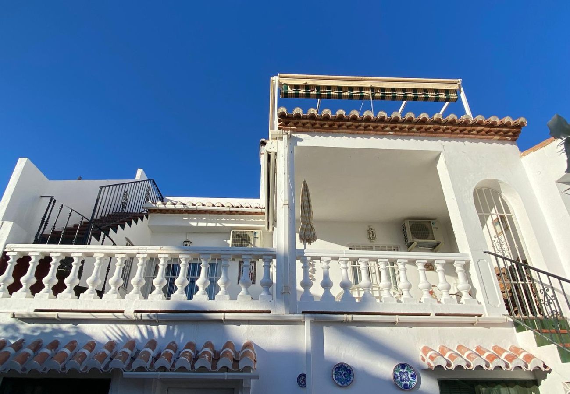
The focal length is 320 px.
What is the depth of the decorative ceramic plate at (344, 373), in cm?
418.4
